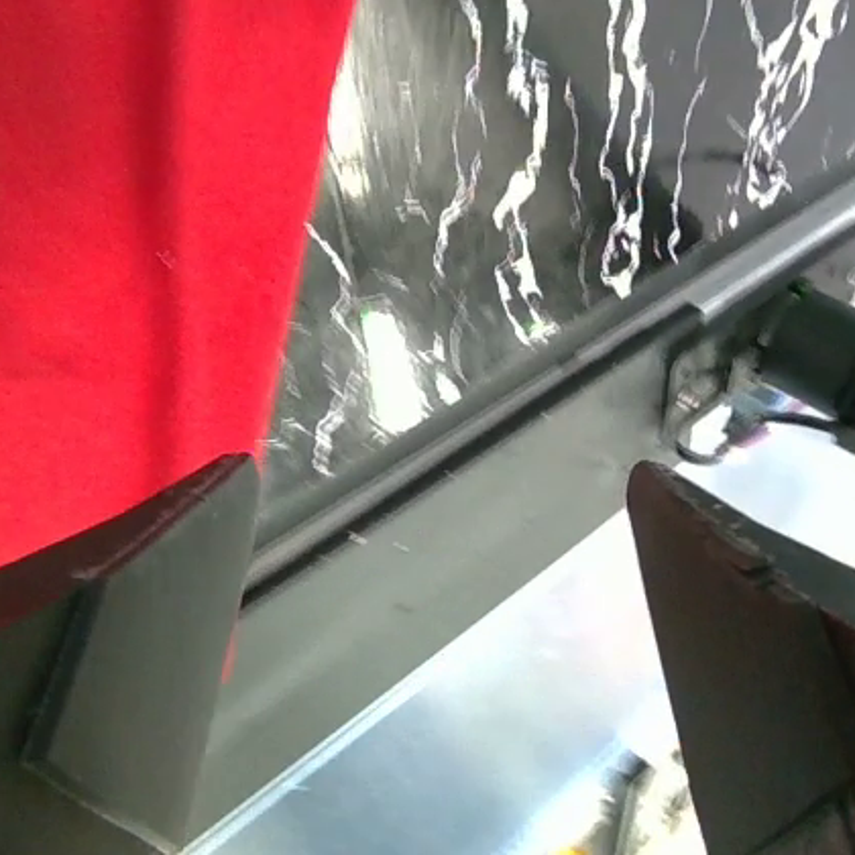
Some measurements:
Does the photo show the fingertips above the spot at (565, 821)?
yes

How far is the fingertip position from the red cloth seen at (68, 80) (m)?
0.127 metres

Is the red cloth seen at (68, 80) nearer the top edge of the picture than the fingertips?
yes

